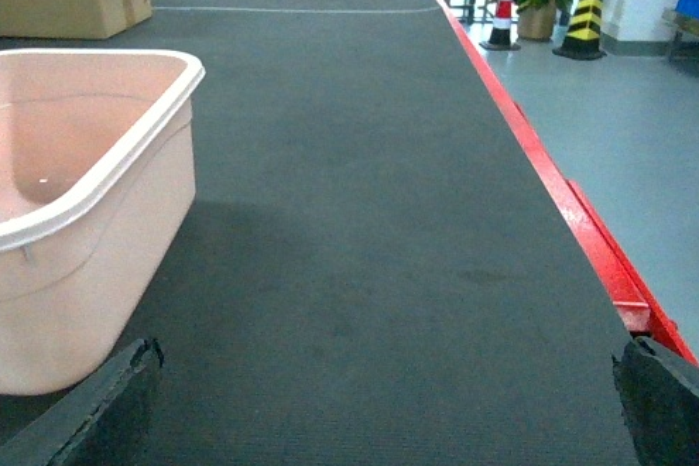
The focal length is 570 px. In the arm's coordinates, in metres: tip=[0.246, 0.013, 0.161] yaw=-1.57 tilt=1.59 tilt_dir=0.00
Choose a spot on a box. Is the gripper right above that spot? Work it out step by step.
Box: at (28, 229)
Where the gripper would land: below the image
Error right in the image ≈ -0.155 m
Error up in the image ≈ 0.153 m
Image right, in the arm's axes = (cos(yaw), sin(yaw)) = (cos(-1.57), sin(-1.57)) = (0.001, -1.000)
Image up, in the arm's axes = (-sin(yaw), cos(yaw)) = (1.000, 0.001)
Move = error right × image right + error up × image up = -0.155 × (0.001, -1.000) + 0.153 × (1.000, 0.001) = (0.153, 0.155) m
Goal = tip + move = (0.246, 0.013) + (0.153, 0.155) = (0.399, 0.168) m
Length of the move = √(0.153² + 0.155²) = 0.218 m
Lined up (within 0.02 m)? 0.218 ≥ 0.02, so no
